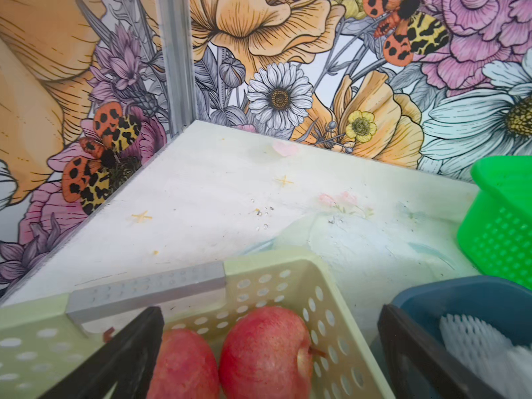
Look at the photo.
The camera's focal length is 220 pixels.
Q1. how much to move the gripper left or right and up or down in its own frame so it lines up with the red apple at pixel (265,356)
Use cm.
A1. left: 0.5 centimetres and down: 5.0 centimetres

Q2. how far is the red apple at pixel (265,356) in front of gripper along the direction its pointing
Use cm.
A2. 1.4 centimetres

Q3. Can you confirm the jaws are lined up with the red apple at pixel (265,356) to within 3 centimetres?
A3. no

